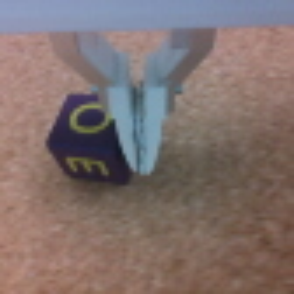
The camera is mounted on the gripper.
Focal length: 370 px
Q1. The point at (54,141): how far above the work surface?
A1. It's 3.9 cm up.

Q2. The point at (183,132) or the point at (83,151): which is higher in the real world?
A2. The point at (83,151) is higher.

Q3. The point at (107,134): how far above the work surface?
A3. It's 4.1 cm up.

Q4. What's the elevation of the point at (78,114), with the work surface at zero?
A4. It's 4.1 cm up.

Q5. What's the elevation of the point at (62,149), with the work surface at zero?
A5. It's 3.6 cm up.

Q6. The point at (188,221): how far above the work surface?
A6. It's 0.0 cm up.

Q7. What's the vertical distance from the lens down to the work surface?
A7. It's 17.2 cm up.

